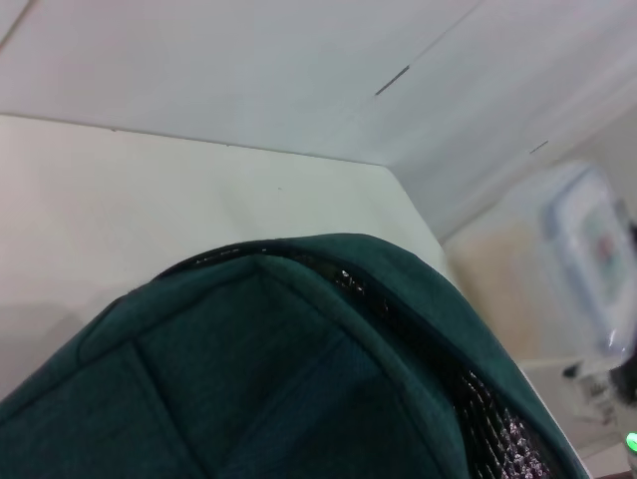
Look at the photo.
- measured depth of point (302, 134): 60.8 cm.
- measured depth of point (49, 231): 35.2 cm.
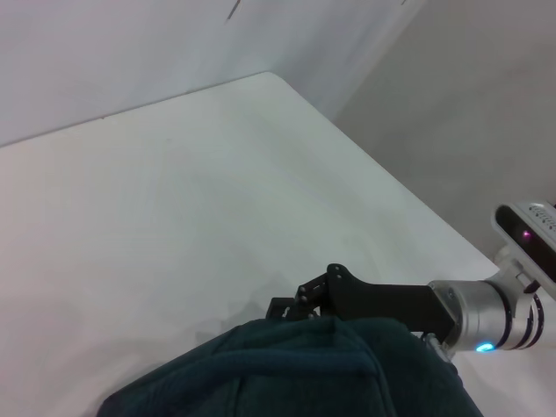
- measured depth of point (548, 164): 144.8 cm.
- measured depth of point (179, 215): 48.5 cm.
